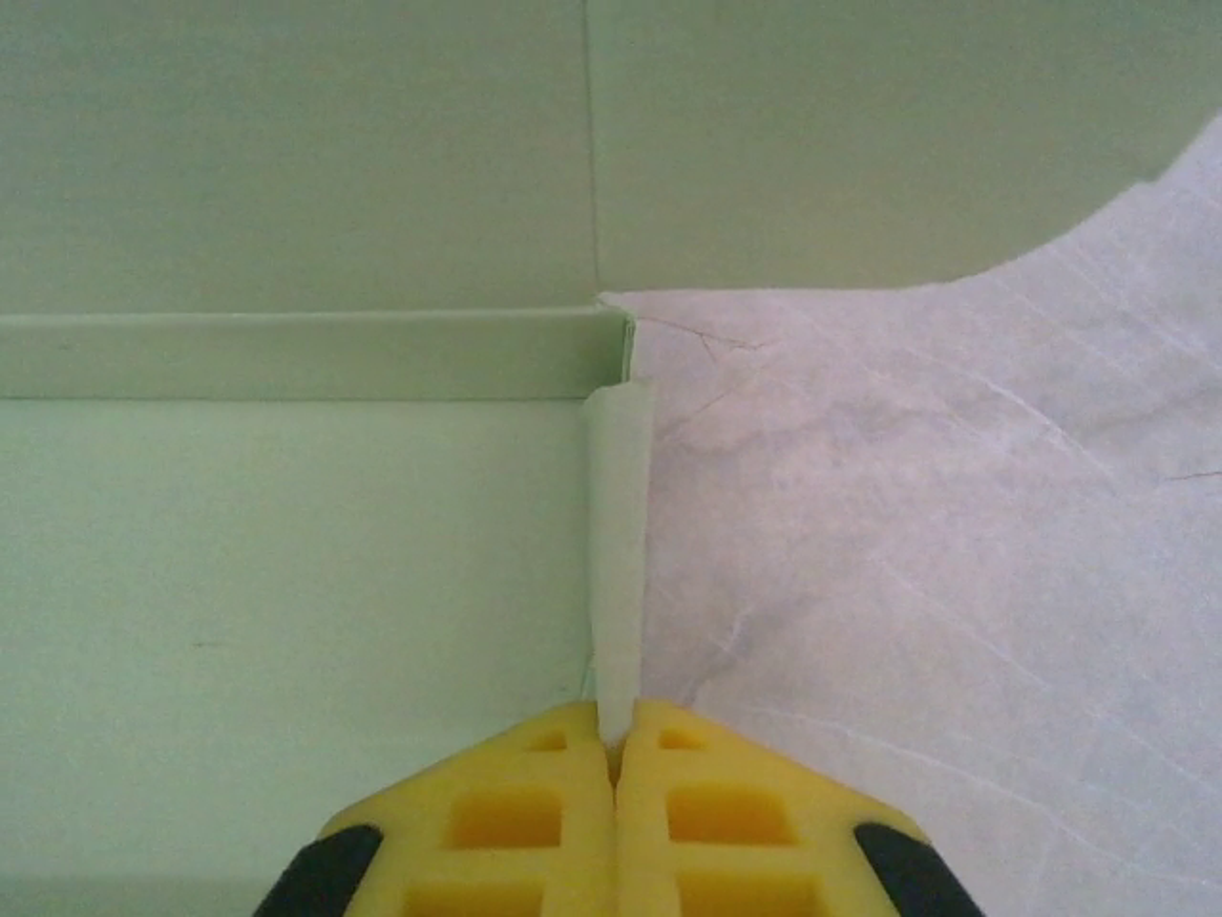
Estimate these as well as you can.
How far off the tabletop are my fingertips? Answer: About 28 mm
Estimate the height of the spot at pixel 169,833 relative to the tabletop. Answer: About 0 mm
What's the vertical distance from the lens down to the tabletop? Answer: About 121 mm
